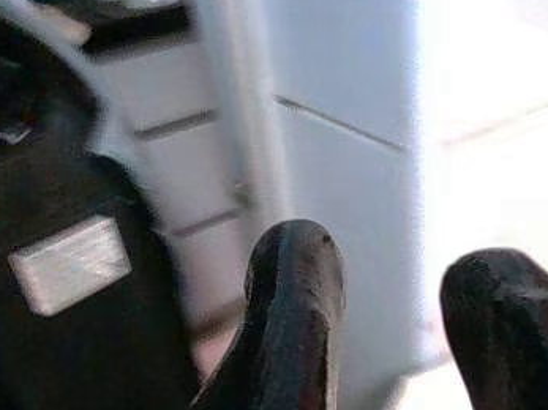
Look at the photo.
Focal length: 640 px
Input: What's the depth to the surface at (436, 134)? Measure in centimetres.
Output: 28.7 cm
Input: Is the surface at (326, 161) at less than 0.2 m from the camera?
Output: no
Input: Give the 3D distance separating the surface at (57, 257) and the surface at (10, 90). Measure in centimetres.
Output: 14.3 cm
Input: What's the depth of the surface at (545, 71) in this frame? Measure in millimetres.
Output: 304 mm
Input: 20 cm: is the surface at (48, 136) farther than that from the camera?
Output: yes
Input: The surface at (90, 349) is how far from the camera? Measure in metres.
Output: 0.476 m
